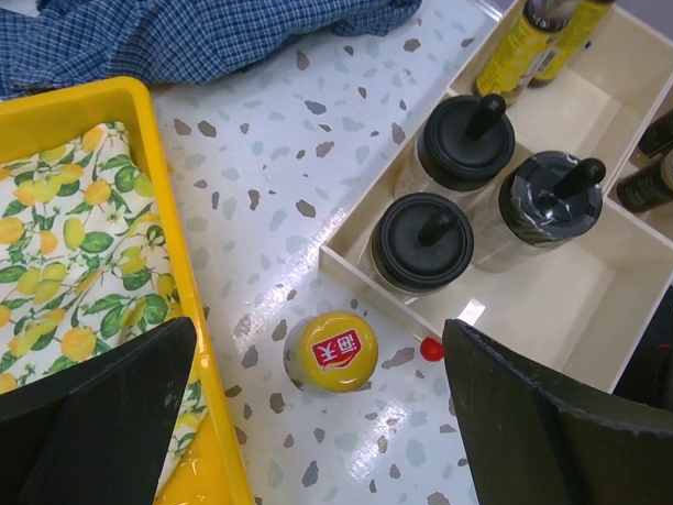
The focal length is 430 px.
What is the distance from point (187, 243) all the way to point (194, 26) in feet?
0.571

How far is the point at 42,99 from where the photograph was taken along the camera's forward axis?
0.326 metres

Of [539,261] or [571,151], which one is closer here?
[539,261]

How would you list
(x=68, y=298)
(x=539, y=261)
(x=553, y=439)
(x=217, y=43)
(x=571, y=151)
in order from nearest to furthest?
(x=553, y=439)
(x=68, y=298)
(x=217, y=43)
(x=539, y=261)
(x=571, y=151)

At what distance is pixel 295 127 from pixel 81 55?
0.184m

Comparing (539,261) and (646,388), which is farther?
(539,261)

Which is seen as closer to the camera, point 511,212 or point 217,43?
point 511,212

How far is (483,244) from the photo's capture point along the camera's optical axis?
1.116 ft

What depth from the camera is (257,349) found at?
0.352 m

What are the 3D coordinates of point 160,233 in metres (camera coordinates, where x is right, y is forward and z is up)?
(-0.140, 0.341, 0.015)

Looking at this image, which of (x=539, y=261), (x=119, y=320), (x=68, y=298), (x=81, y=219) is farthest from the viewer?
(x=539, y=261)

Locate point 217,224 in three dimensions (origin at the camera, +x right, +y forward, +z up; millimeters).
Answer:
(-104, 376, 24)

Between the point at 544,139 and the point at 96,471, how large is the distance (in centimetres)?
44.3

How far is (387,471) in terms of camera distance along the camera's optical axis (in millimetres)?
336

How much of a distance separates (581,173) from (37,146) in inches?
16.15

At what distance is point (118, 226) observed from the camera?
1.118 ft

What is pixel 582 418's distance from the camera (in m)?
0.067

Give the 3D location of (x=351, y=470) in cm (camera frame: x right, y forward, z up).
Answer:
(1.2, 33.4, -17.2)

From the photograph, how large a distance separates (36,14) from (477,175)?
430mm

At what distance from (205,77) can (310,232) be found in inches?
6.25

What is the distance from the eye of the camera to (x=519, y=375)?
9.2 centimetres

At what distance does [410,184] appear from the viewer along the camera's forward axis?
33.8 centimetres

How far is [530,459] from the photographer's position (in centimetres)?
8.3
